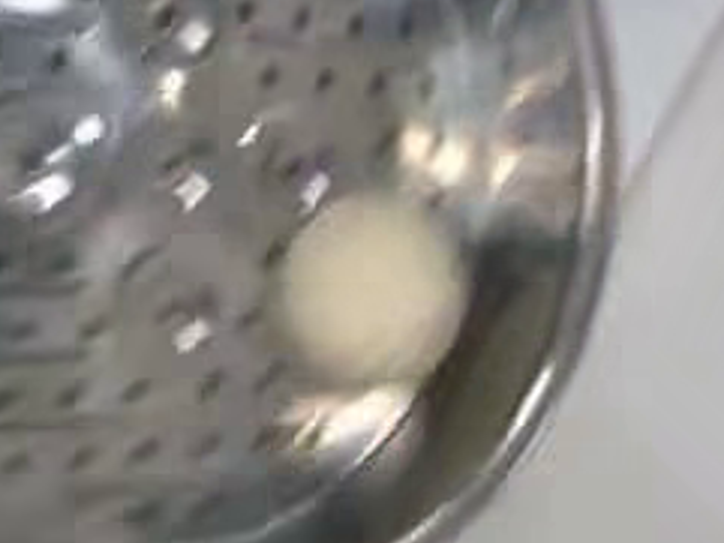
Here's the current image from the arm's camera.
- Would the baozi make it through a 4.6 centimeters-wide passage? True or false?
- False
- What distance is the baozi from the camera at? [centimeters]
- ~35.4 centimeters
